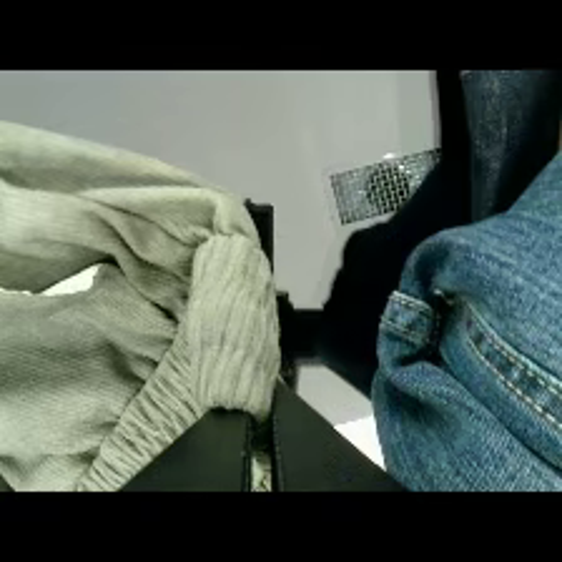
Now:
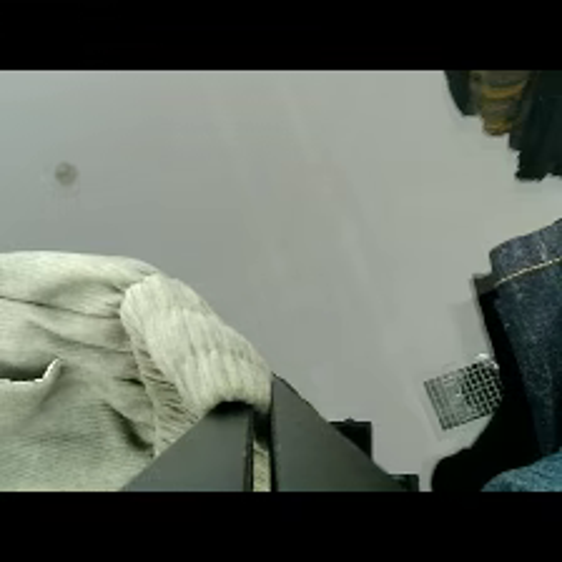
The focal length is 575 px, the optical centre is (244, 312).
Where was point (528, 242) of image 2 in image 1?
out of view
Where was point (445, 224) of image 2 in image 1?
out of view
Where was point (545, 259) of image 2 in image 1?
out of view
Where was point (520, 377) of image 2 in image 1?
[468, 135]
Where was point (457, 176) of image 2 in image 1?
out of view
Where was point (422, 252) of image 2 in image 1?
out of view
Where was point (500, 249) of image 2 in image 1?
out of view
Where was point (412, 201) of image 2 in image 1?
out of view
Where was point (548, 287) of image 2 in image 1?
out of view
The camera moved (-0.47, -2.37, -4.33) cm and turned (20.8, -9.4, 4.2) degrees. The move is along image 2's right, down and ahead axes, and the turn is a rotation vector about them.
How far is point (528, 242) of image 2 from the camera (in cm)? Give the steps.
Match in image 1: out of view, so can't triangulate
Estimated depth ≈ 25.9 cm
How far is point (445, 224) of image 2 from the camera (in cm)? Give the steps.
Match in image 1: out of view, so can't triangulate
Estimated depth ≈ 26.5 cm
